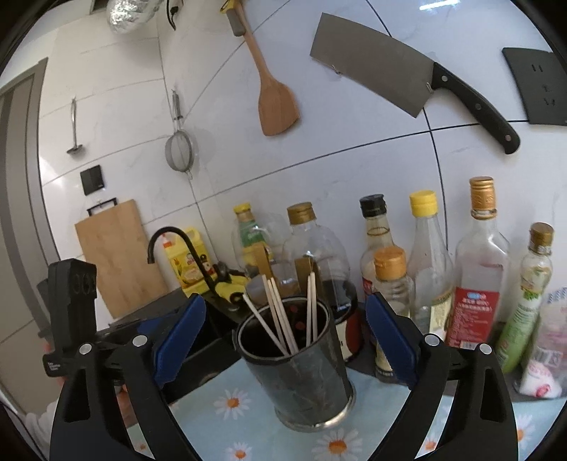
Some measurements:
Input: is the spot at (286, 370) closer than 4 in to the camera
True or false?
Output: false
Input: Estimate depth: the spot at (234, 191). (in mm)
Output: 555
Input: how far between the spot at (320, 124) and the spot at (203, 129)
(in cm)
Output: 40.5
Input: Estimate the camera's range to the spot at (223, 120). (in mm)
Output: 468
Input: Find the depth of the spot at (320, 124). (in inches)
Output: 11.8
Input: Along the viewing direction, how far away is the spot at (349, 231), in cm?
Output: 34.3
